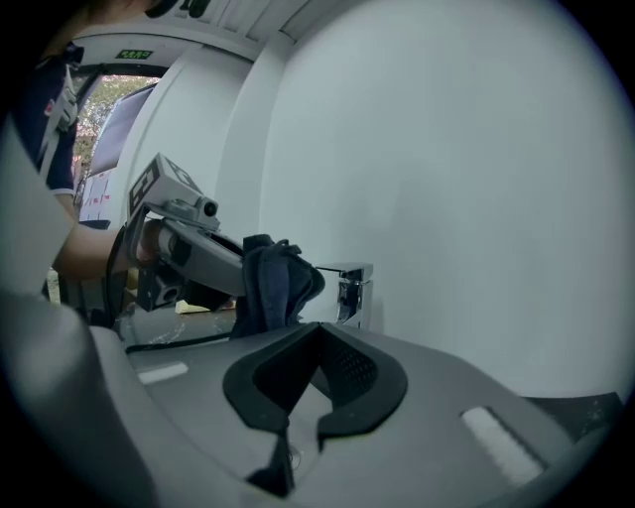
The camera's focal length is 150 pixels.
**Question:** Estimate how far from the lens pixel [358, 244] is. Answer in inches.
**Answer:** 11.3 in

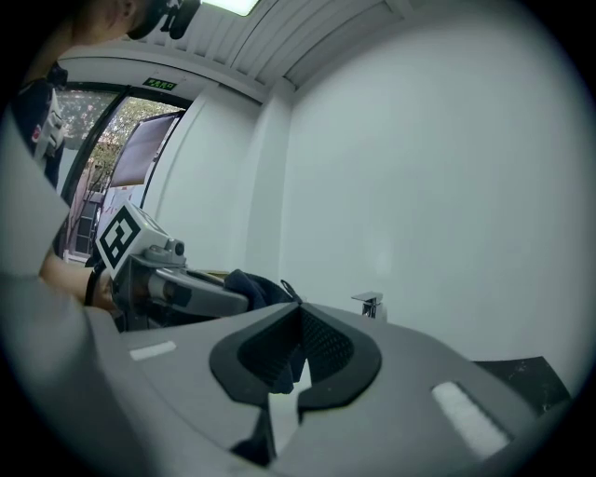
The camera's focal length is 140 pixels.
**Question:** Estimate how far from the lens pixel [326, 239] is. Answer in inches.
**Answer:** 21.8 in

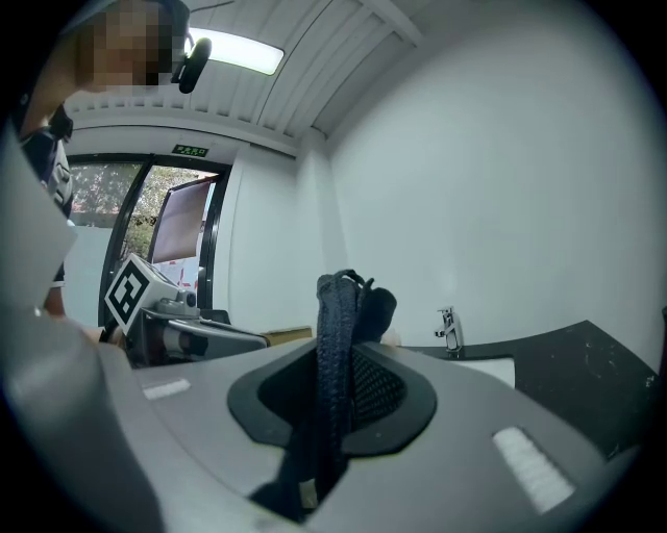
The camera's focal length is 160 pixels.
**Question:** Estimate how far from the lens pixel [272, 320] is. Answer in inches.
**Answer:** 37.3 in

